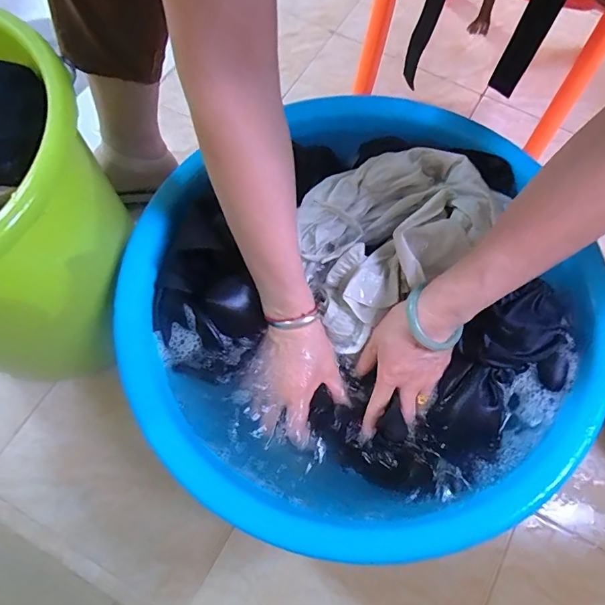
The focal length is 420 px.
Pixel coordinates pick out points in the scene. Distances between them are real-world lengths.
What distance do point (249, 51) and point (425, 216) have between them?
233 millimetres

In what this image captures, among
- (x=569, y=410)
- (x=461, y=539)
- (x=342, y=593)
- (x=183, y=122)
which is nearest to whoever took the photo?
(x=461, y=539)

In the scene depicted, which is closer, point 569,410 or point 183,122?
point 569,410

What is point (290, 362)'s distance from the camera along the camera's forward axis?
16.64 inches

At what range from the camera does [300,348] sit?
425mm

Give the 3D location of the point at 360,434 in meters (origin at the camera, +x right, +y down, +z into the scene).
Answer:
(0.062, 0.138, 0.423)

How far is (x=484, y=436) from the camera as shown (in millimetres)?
383

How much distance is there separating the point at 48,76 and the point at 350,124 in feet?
1.007

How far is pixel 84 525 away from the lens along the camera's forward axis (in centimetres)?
51.7

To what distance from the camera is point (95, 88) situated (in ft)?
1.757

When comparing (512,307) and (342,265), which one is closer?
(512,307)

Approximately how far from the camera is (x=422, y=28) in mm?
518

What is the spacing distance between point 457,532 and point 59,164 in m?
0.443

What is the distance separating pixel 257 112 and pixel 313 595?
51.1cm

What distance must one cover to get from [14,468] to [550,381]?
0.640 metres

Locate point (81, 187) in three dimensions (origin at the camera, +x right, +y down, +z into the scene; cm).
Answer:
(-19.0, -9.8, 39.1)

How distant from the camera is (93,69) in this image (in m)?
0.485

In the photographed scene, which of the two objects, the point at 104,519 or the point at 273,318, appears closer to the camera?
the point at 273,318

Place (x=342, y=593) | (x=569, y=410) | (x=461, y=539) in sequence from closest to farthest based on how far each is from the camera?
(x=461, y=539) → (x=569, y=410) → (x=342, y=593)

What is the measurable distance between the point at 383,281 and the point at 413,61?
0.330 metres

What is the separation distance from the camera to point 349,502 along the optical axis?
1.226 ft

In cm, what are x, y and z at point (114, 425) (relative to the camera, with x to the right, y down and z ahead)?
(-24.4, 16.4, 56.9)

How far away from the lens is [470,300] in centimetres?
35.5
